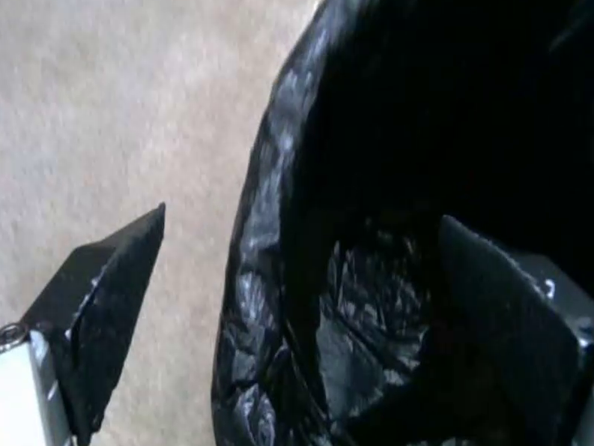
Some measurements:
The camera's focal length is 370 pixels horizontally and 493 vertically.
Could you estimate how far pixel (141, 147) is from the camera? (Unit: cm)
36.4

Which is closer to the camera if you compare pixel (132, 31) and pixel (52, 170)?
pixel (52, 170)

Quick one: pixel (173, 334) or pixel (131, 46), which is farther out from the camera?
pixel (131, 46)

